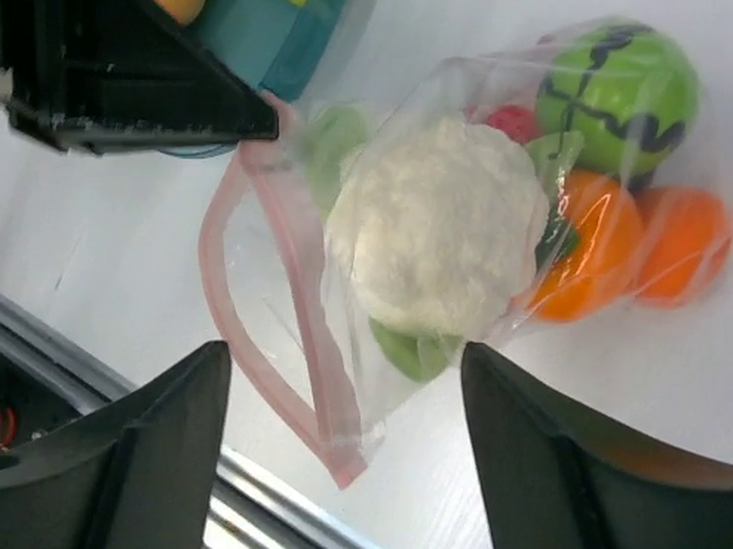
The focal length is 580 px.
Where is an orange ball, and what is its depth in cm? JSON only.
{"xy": [689, 223], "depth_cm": 33.4}
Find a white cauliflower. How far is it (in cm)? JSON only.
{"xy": [438, 218], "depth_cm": 24.0}
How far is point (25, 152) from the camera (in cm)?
58.4
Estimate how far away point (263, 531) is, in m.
0.470
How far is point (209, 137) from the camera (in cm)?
22.7
